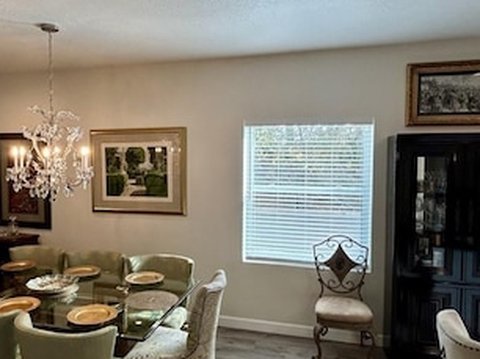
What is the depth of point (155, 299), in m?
2.879
